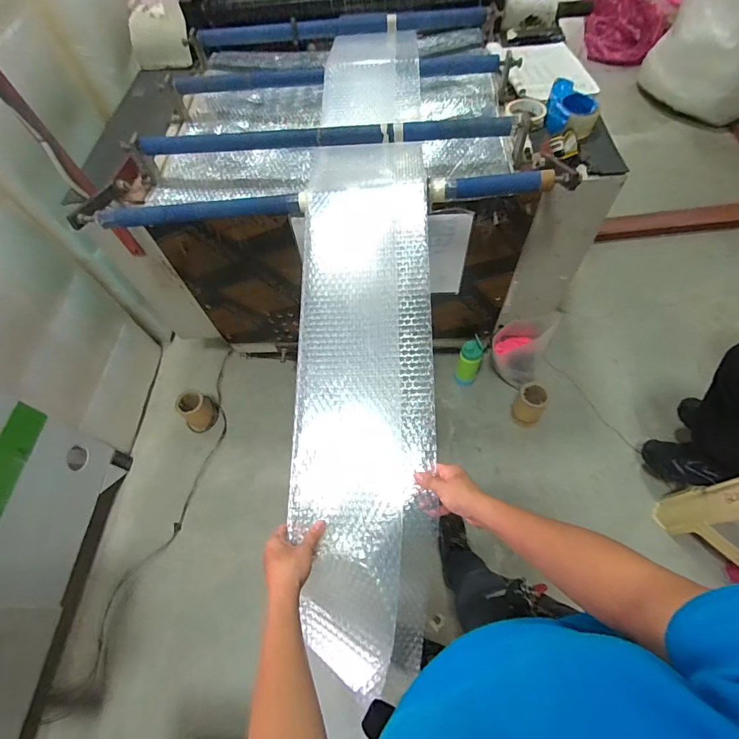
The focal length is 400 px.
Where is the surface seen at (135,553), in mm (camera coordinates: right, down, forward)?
(-744, 585, 1257)

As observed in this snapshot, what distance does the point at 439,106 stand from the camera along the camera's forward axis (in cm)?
100.1

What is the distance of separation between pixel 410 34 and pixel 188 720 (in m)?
1.99

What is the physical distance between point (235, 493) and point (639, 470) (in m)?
1.34

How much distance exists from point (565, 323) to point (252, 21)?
1.46 m

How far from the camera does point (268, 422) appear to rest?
4.742 ft

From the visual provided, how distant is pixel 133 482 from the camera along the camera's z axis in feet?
4.41

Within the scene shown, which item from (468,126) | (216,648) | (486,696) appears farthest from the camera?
(216,648)

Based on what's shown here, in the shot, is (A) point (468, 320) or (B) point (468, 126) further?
(A) point (468, 320)

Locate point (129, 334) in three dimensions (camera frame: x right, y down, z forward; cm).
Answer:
(-86.7, -12.6, 143.2)

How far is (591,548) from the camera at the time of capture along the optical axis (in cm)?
37.3

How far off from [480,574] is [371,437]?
1.325 feet

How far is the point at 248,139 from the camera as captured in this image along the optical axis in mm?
984

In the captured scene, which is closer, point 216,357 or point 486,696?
point 486,696

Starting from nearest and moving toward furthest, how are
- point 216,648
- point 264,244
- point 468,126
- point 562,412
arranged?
1. point 468,126
2. point 264,244
3. point 216,648
4. point 562,412

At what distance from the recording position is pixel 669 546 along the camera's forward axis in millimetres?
1148

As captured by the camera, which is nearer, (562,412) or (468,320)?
(468,320)

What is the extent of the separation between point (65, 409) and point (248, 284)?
0.64m

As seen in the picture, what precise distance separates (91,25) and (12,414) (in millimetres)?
1118

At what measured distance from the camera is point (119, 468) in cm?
134.7

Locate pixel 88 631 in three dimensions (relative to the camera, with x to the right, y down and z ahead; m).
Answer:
(-0.814, 0.758, 1.145)

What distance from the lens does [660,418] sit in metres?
1.33

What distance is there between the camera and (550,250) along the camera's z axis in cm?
103.5
